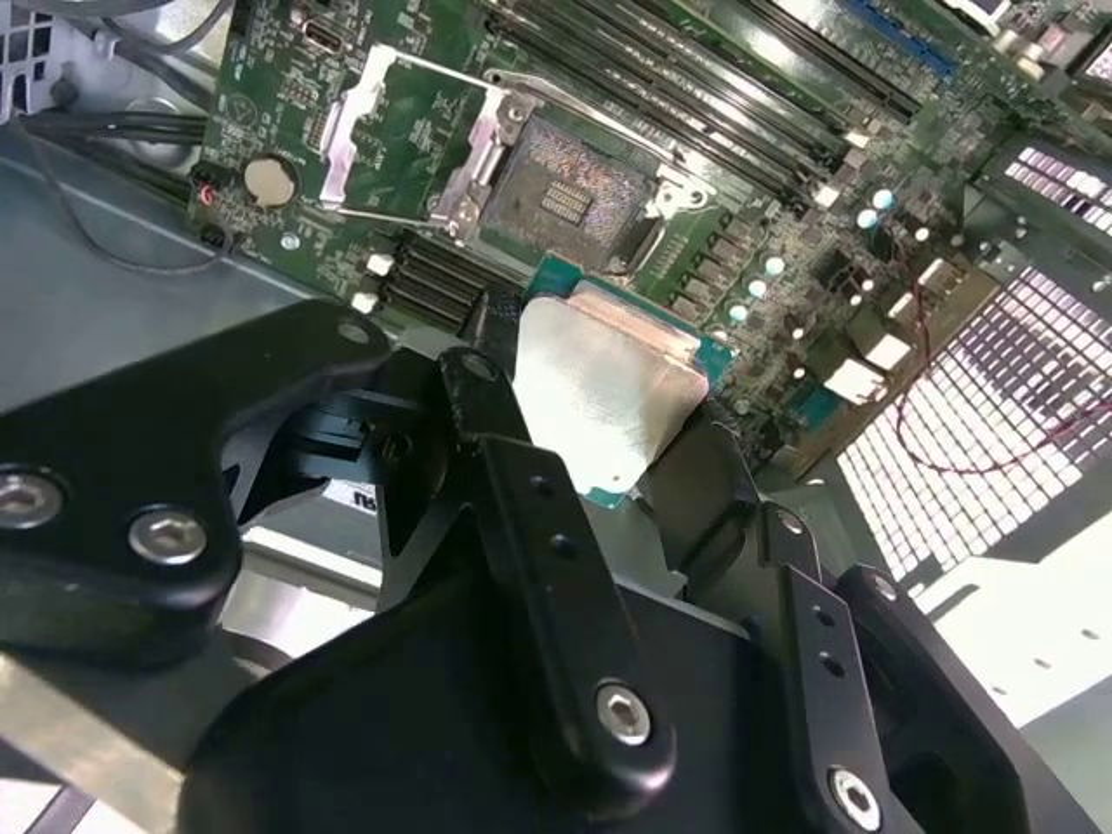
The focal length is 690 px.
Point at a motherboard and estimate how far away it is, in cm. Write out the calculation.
Position in the image: (761, 165)
Opposite edges: (205, 236), (966, 236)
Apparent size = 966 - 205 = 761 px
Real size ~ 32.2 cm
Depth = focal length * real size / apparent size = 690 * 32.2 / 761 = 29.2 cm
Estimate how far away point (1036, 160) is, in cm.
25.5
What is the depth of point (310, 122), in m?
0.28
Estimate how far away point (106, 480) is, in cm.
6.1
